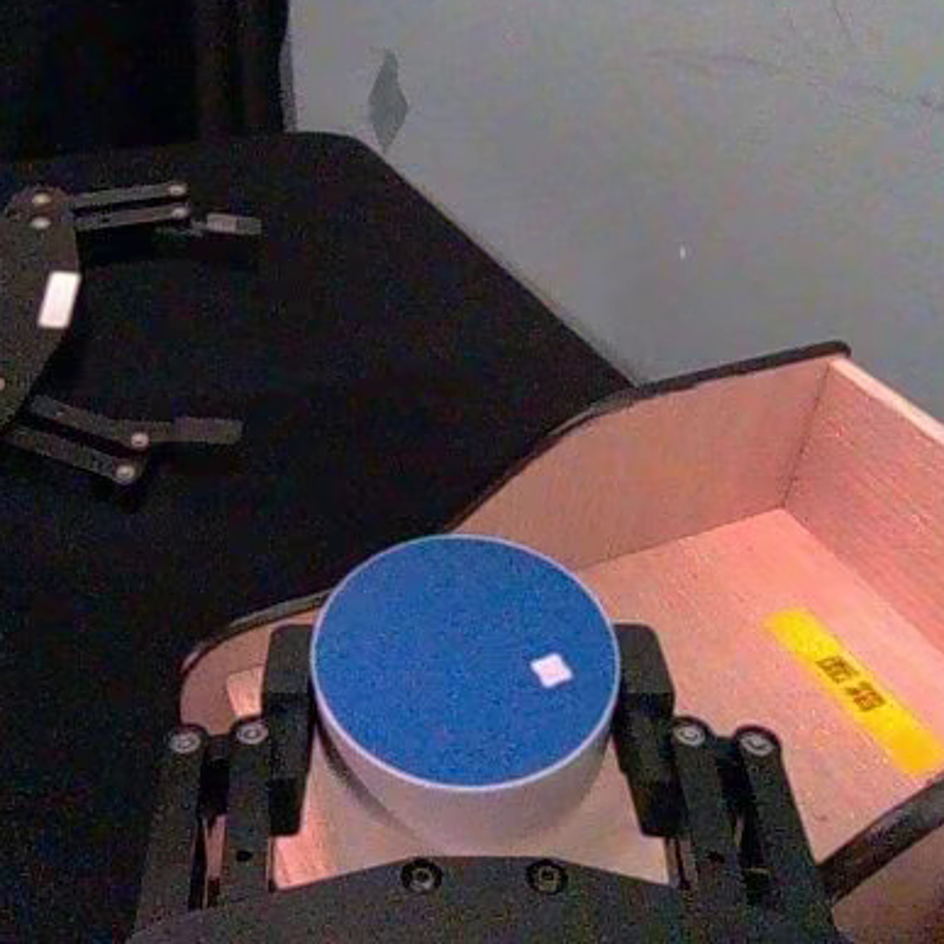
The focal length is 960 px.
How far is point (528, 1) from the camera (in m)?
0.526
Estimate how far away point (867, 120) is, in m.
0.343
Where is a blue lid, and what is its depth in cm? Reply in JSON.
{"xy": [464, 657], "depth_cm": 14.6}
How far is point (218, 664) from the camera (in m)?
0.228
